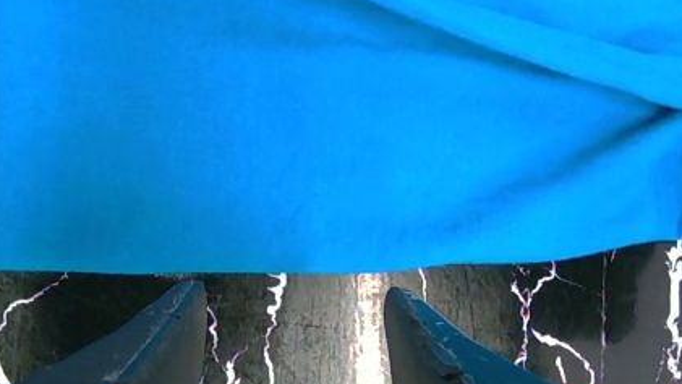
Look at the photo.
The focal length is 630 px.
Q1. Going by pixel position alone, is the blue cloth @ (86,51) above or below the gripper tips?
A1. above

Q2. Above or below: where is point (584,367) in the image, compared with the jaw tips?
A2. below

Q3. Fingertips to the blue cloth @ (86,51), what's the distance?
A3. 3.4 in

